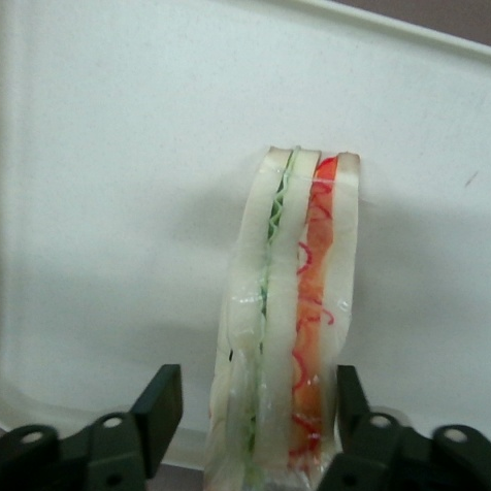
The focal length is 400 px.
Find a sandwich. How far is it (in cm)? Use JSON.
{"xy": [287, 330], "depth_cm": 15.0}
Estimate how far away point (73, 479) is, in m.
0.10
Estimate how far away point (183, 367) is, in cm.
23.7
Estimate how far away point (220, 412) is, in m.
0.15
